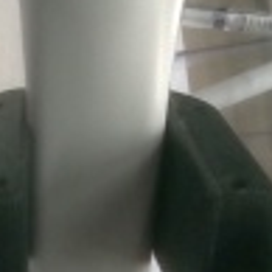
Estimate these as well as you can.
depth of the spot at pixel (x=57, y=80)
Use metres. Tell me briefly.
Approximately 0.082 m.
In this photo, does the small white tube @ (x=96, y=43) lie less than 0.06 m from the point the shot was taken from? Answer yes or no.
No.
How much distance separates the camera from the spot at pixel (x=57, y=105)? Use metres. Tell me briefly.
0.084 m, roughly.
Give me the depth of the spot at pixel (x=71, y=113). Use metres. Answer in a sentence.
I'd estimate 0.084 m.
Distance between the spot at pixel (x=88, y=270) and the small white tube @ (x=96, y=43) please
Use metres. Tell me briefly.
Approximately 0.036 m.
